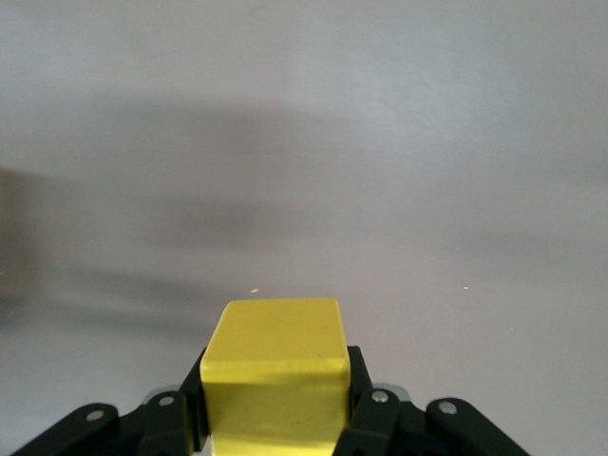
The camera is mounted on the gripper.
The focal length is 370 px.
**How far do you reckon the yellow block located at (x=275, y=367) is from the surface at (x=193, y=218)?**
It comes to 31.9 centimeters.

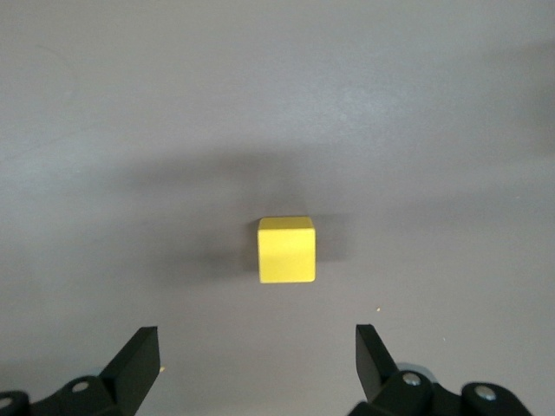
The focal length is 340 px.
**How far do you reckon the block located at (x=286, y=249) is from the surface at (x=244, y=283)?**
It comes to 8.5 centimeters.

